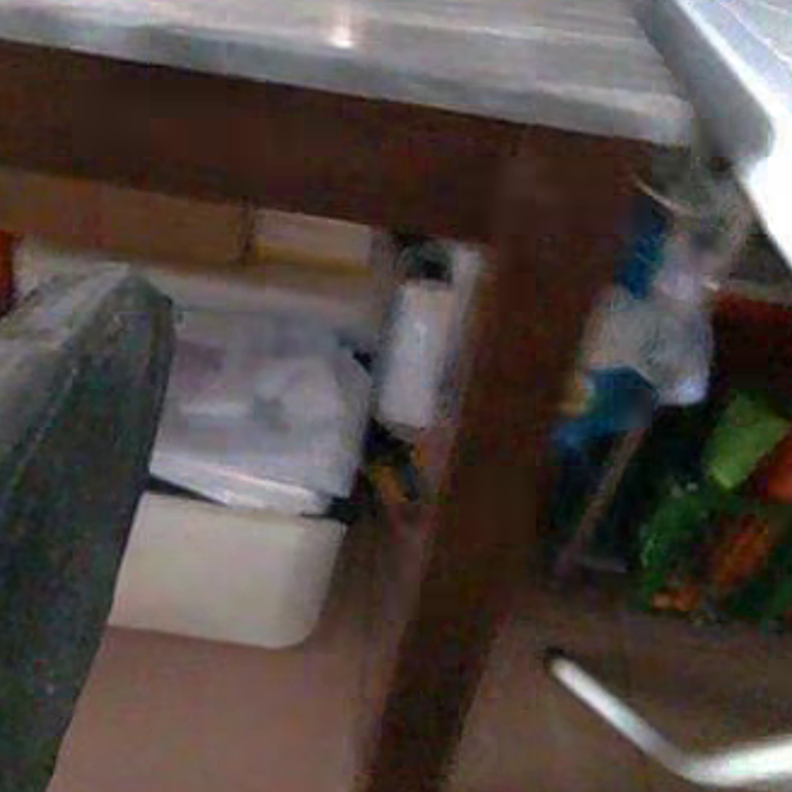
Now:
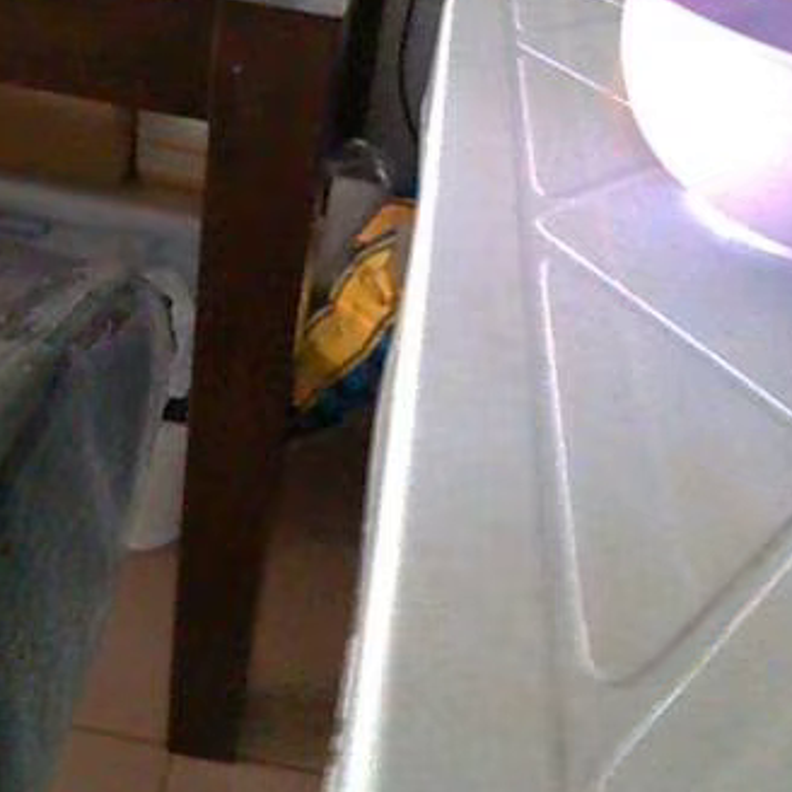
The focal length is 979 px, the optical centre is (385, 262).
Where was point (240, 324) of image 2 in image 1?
[499, 448]
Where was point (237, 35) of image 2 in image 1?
[557, 164]
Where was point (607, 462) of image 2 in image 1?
out of view
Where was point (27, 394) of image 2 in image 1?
on the gripper
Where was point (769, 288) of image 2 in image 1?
out of view
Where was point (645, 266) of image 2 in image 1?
out of view
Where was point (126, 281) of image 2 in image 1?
on the gripper
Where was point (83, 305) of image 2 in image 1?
on the gripper
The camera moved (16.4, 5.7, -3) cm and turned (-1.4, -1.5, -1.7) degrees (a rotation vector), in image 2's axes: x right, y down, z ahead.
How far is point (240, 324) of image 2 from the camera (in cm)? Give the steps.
Same point in image 1: (499, 448)
Lens distortion: small
Corrected for the turn = (499, 448) rotated by (1.4, 1.5, 1.7) degrees = (519, 428)
Disparity in x = 519 - 240 = 279 px
Pixels from centre = 519 - 385 = 134 px
Depth = (focal length * move right - pixels from centre * move ahead) / disparity = (979 * 16.4 - 134 * (-3)) / 279 = (16055.6 - (-402)) / 279 = 16457.6 / 279 = 59.0 cm
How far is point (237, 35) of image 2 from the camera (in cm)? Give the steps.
Same point in image 1: (557, 164)
Lens distortion: small
Corrected for the turn = (557, 164) rotated by (1.4, 1.5, 1.7) degrees = (587, 145)
Disparity in x = 587 - 237 = 350 px
Pixels from centre = 587 - 385 = 202 px
Depth = (focal length * move right - pixels from centre * move ahead) / disparity = (979 * 16.4 - 202 * (-3)) / 350 = (16055.6 - (-606)) / 350 = 16661.6 / 350 = 47.6 cm
